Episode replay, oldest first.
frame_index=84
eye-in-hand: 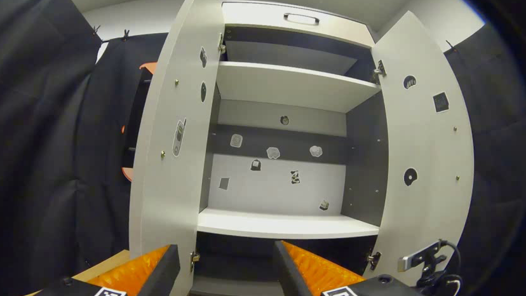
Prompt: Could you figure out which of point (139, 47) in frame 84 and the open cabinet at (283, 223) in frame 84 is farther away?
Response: point (139, 47) in frame 84

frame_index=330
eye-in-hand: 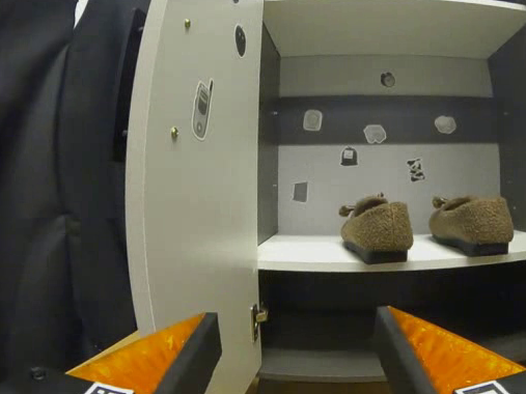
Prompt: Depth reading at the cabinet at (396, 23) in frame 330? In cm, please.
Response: 50.0 cm

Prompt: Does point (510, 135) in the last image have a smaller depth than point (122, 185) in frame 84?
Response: yes

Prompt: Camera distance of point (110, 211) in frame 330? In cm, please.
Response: 105.9 cm

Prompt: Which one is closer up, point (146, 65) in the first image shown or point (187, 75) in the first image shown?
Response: point (187, 75) in the first image shown

